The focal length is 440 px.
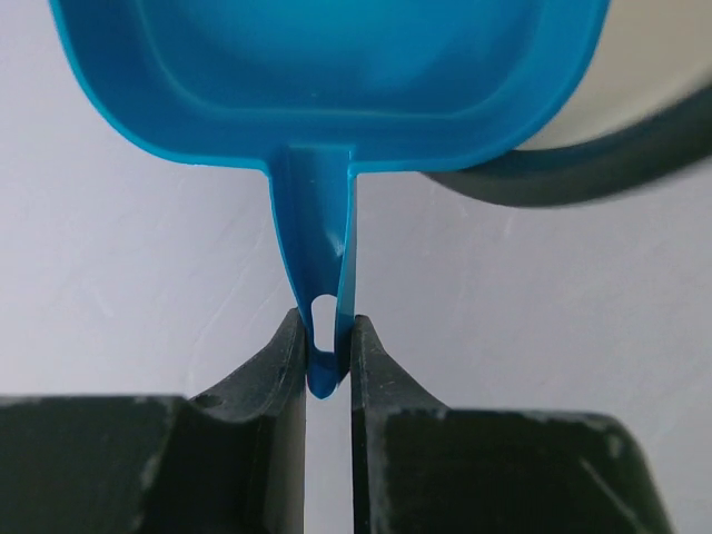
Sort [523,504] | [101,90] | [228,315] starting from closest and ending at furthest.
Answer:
[523,504]
[101,90]
[228,315]

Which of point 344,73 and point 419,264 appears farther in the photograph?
point 419,264

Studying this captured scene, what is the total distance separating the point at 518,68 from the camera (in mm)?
102

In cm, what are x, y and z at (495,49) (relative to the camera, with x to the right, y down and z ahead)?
(3.3, -5.2, 10.2)

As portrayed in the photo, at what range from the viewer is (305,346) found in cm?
11.5

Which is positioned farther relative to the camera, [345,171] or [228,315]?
[228,315]

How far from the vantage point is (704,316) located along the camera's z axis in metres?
0.240

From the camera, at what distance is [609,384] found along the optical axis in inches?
9.09

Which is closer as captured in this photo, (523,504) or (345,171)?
(523,504)

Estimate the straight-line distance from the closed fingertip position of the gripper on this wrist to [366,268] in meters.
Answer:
0.076

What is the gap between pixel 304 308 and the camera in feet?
0.417

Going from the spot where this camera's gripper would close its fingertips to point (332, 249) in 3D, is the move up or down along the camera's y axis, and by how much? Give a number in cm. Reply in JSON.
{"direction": "up", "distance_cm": 2.3}

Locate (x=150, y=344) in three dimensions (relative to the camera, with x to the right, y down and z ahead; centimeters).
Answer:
(-9.8, 3.6, 20.9)

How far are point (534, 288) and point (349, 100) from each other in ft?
0.533

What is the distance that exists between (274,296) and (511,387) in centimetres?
13.1

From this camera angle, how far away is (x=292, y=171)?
107mm

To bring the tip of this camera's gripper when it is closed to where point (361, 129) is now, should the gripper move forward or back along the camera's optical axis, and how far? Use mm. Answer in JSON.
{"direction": "back", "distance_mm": 41}

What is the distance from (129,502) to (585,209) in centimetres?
25.6

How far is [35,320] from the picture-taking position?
20.5cm

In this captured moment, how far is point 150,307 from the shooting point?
21.1 centimetres

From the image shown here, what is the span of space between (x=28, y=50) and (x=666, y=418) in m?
0.383

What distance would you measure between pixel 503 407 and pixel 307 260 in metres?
0.154

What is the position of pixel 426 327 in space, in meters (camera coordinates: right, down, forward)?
(0.037, 0.030, 0.223)

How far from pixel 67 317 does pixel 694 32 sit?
0.368 m

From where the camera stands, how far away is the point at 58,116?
21.5 centimetres

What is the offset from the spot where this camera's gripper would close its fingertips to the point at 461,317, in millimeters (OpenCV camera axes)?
(61, 7, 76)

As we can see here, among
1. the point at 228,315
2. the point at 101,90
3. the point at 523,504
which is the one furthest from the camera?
the point at 228,315
